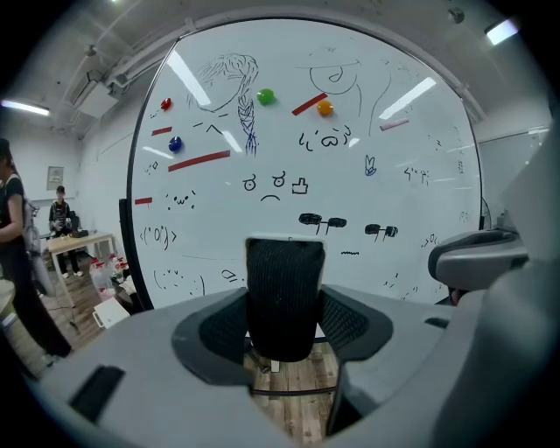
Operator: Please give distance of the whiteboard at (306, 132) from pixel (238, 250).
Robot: 22.8 cm.
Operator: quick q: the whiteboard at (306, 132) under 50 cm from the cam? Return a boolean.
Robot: True
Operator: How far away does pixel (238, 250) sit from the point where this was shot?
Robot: 21.7 cm.
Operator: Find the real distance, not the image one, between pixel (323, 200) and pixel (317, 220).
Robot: 3.3 cm.
